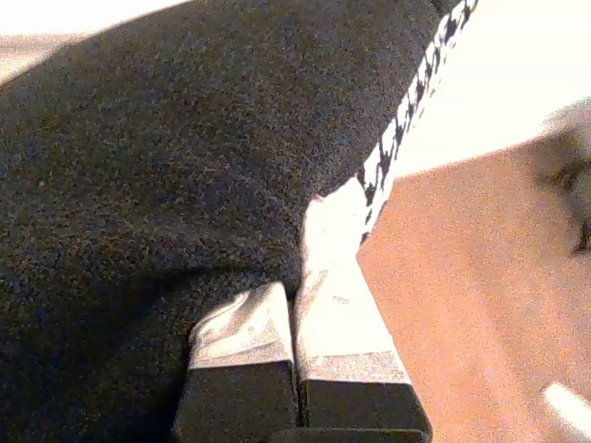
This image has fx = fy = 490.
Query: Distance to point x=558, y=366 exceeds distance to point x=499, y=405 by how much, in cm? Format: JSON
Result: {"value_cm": 23}
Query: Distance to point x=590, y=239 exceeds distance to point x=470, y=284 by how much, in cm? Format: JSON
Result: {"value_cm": 45}
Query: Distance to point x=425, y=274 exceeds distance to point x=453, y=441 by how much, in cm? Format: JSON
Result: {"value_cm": 21}
